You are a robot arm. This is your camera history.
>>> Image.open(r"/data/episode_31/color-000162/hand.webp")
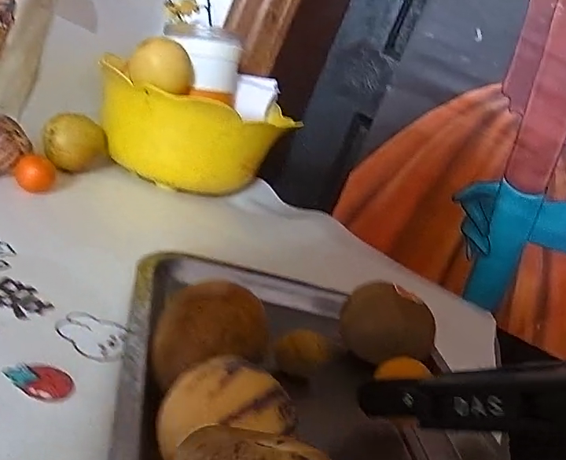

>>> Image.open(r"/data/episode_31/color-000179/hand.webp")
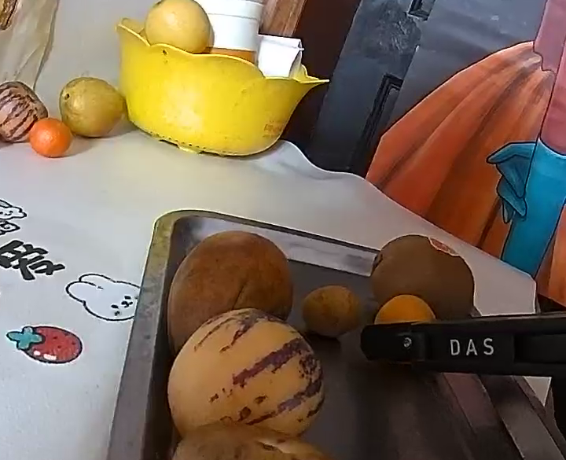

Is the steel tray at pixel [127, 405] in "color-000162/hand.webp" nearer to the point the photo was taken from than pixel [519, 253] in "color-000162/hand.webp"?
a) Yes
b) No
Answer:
a)
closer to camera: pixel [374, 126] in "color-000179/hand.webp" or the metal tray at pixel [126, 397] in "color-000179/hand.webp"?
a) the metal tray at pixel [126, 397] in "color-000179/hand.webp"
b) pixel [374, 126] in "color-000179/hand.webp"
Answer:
a)
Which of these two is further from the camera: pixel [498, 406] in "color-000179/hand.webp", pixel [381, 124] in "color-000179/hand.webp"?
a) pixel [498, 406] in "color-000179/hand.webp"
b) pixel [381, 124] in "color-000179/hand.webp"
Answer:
b)
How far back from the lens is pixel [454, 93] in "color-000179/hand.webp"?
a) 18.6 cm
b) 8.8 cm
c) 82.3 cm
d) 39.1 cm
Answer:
c)
